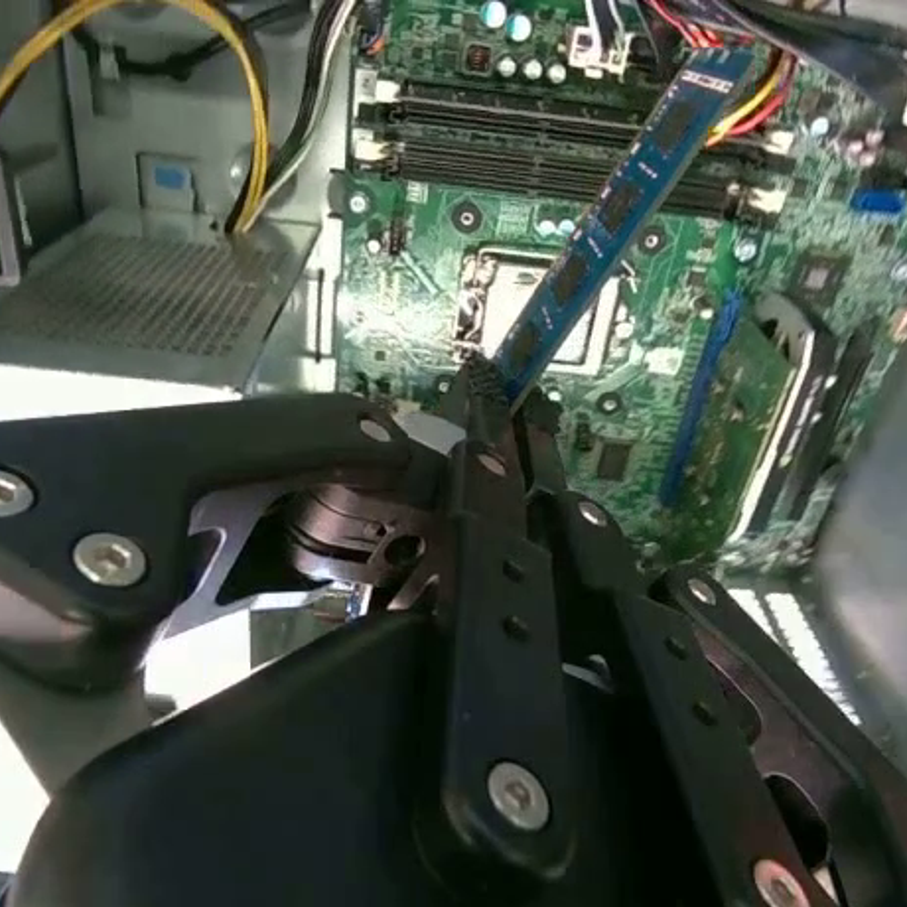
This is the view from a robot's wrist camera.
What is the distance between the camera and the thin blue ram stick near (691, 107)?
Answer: From the viewpoint of this photo, the thin blue ram stick near (691, 107) is 14.2 cm away.
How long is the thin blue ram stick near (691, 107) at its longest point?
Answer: In real life, the thin blue ram stick near (691, 107) is about 7.2 cm long.
